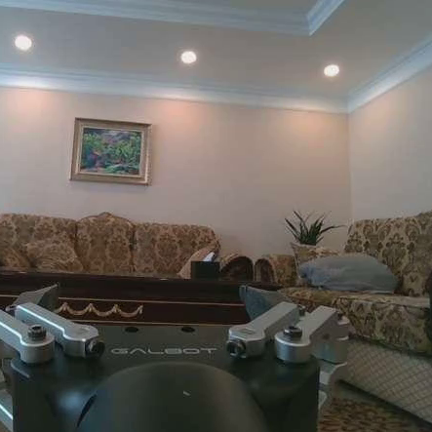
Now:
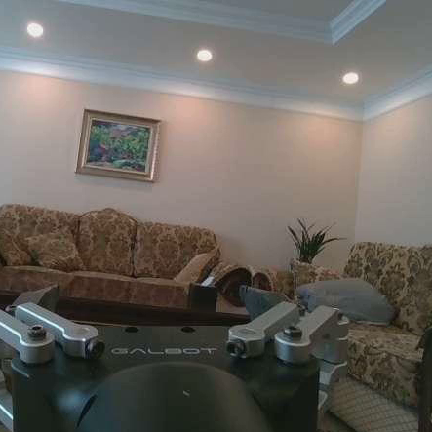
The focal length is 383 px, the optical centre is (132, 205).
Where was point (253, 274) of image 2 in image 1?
[254, 262]
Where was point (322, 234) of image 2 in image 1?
[319, 223]
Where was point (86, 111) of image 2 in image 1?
[77, 120]
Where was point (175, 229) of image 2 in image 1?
[172, 228]
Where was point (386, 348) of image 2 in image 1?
[393, 302]
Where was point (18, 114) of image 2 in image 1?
[10, 126]
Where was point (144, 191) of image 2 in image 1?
[139, 194]
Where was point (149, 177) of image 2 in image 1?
[143, 180]
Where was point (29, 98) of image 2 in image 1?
[21, 111]
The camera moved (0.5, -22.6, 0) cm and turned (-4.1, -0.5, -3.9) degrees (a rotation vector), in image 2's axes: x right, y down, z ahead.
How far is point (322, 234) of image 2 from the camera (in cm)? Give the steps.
In image 1: (319, 223)
Lens distortion: small
Without the rotation = (319, 223) rotated by (4.1, 0.5, 3.9) degrees = (322, 208)
Parallax in y = 208 - 234 = -26 px
Pixels from centre = 208 - 205 = 3 px
Depth = (focal length * move down - pixels from centre * move ahead) / parallax = (383 * (-22.6) - 3 * 0) / (-26) = (-8655.8 - 0) / (-26) = -8655.8 / (-26) = 332.9 cm
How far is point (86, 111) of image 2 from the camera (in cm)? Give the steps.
In image 1: (77, 120)
Lens distortion: small
Without the rotation = (77, 120) rotated by (4.1, 0.5, 3.9) degrees = (86, 87)
Parallax in y = 87 - 111 = -24 px
Pixels from centre = 87 - 205 = -118 px
Depth = (focal length * move down - pixels from centre * move ahead) / parallax = (383 * (-22.6) - (-118) * 0) / (-24) = (-8655.8 - 0) / (-24) = -8655.8 / (-24) = 360.7 cm
